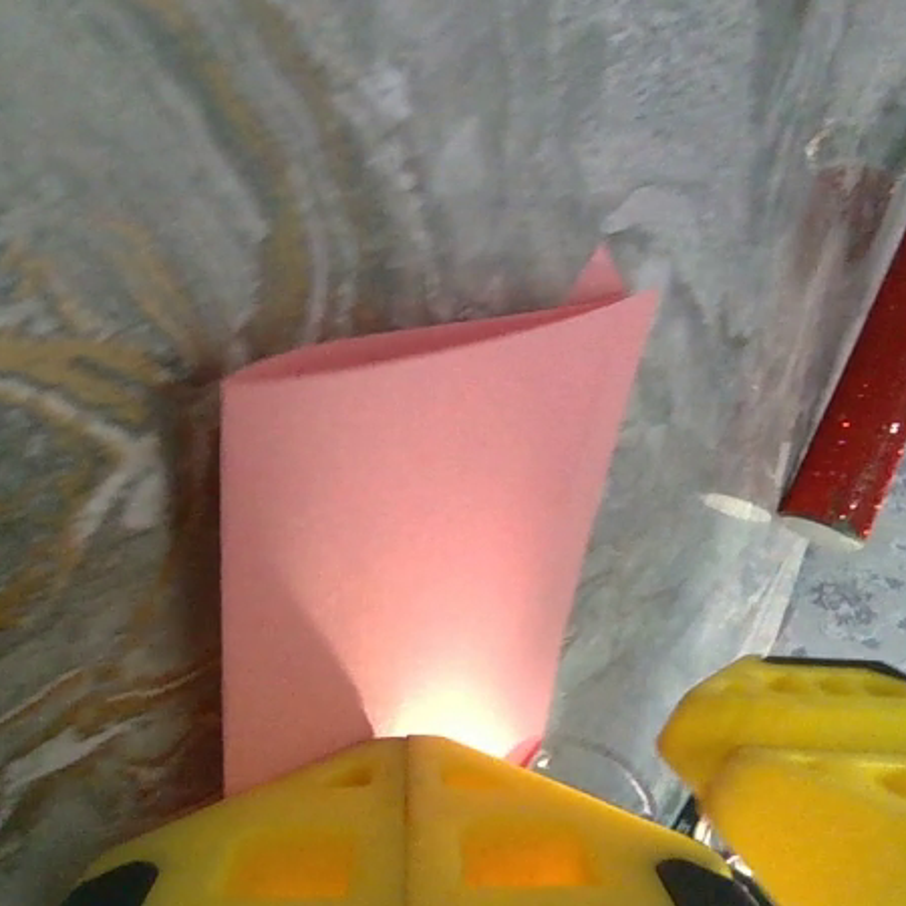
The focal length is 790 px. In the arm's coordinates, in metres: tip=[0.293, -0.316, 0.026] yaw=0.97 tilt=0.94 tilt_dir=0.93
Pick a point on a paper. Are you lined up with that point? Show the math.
Paper: at (411, 534)
Where the gripper would land if lowered straight down: (328, 740)
Gap right in the picture ≈ 0.015 m
Gap up in the picture ≈ 0.025 m
Picture right, in the arm's axes = (cos(yaw), sin(yaw)) = (cos(0.97), sin(0.97)) = (0.565, 0.825)
Picture up, in the arm's axes = (-sin(yaw), cos(yaw)) = (-0.825, 0.565)
Move = gap right * picture right + gap up * picture up = 0.015 * (0.565, 0.825) + 0.025 * (-0.825, 0.565) = (-0.012, 0.026) m
Goal = tip + move = (0.293, -0.316) + (-0.012, 0.026) = (0.281, -0.290) m
Length of the move = sqrt((-0.012)^2 + 0.026^2) = 0.029 m
Lined up (within 0.02 m)? 0.029 >= 0.02, so no
